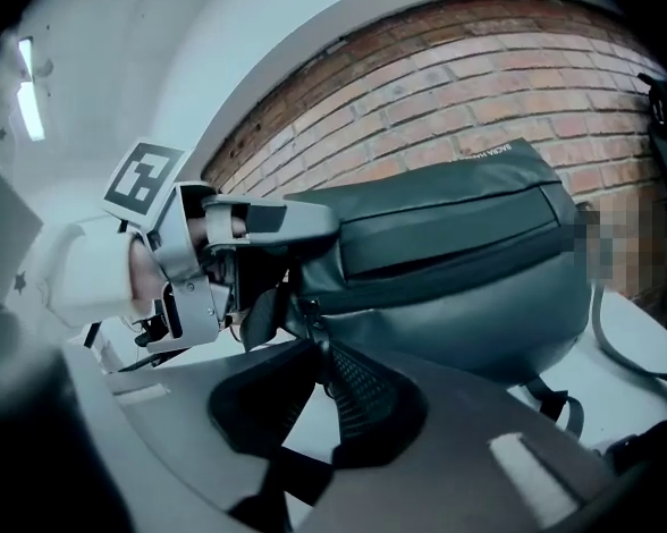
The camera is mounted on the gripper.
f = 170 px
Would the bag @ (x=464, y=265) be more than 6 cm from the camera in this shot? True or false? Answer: true
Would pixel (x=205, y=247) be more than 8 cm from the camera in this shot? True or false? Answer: true
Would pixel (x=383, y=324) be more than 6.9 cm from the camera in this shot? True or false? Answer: true
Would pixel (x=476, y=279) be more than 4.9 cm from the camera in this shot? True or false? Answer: true
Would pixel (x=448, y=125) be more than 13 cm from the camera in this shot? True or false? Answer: true
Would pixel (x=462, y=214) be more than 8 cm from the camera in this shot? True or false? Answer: true
